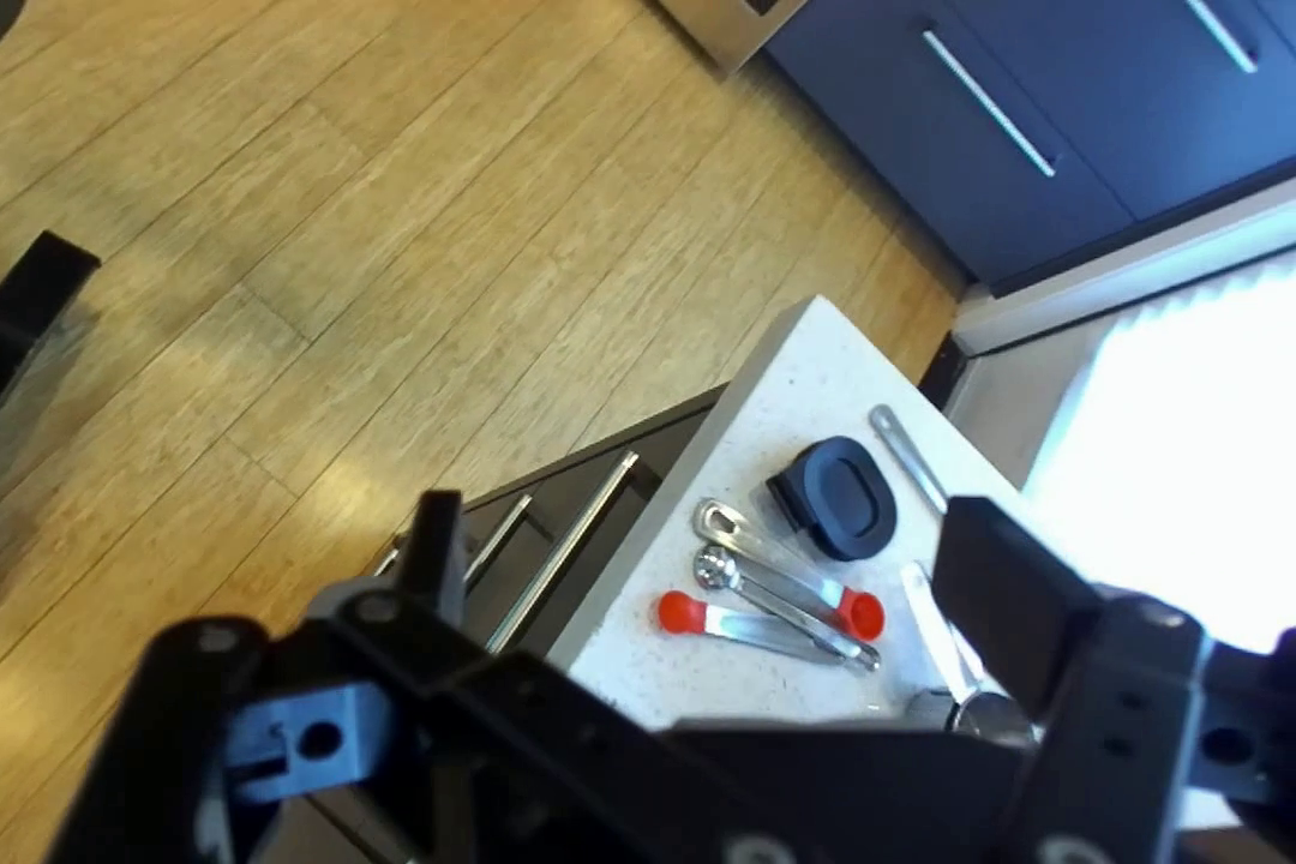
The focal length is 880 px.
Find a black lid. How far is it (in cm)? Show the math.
Pixel: (829, 490)
Opposite edges: (804, 452), (877, 552)
Apparent size = sqrt((877 - 804)^2 + (552 - 452)^2) = 124 px
Physical size: about 6.4 cm
Distance from the camera = focal length * physical size / apparent size = 880 * 6.4 / 124 = 45.4 cm
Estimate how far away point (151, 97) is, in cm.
127.0
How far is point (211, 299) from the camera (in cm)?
124.9
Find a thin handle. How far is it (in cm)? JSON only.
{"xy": [930, 37], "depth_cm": 145.8}
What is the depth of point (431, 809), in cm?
9.8
